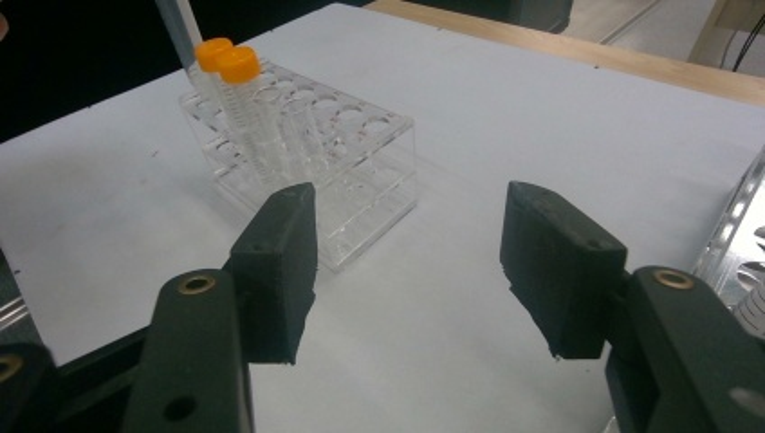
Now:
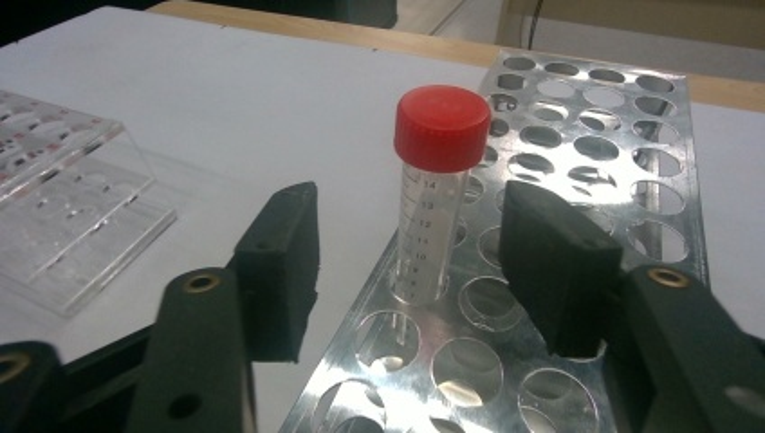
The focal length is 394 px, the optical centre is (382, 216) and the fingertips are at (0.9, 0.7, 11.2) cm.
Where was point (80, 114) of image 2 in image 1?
[375, 107]
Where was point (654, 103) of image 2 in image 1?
out of view
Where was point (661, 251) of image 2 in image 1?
out of view
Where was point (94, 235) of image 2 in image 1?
[365, 213]
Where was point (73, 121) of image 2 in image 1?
[369, 113]
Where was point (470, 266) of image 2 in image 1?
out of view
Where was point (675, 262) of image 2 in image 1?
out of view
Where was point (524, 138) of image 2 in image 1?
out of view
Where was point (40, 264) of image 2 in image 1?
[333, 230]
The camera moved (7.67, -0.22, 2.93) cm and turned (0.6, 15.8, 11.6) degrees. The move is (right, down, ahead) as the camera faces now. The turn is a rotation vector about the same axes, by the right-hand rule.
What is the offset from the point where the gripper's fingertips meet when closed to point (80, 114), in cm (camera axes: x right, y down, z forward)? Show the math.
In image 1: (375, 107)
Lens distortion: small
Without the rotation = (375, 107) rotated by (-0.6, -15.8, -11.6) degrees = (241, 121)
Parallax in x = 241 − 80 = 161 px
Pixels from centre = 241 − 382 = -141 px
Depth = (focal length × move right − pixels from centre × move ahead) ÷ parallax = (394 × 7.67 − (-141) × 2.93) ÷ 161 = (3021.98 − (-413.13)) ÷ 161 = 3435.11 ÷ 161 = 21.3 cm
Right of the camera ≈ -16.5 cm
Down from the camera ≈ -5.6 cm
From the fingertips = (right, down, depth) − fingertips = (-16.5, -5.6, 21.3) − (0.9, 0.7, 11.2) = (-17.4, -6.3, 10.1) cm
Is that point where the fingertips would close? no
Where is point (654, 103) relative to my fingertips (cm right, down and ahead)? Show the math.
In image 1: out of view, so can't triangulate
Depth ≈ 19.6 cm
Right of the camera ≈ 13.7 cm
Down from the camera ≈ -5.7 cm
From the fingertips = (right, down, depth) − fingertips = (13.7, -5.7, 19.6) − (0.9, 0.7, 11.2) = (12.8, -6.4, 8.4) cm
Is that point where the fingertips would close? no
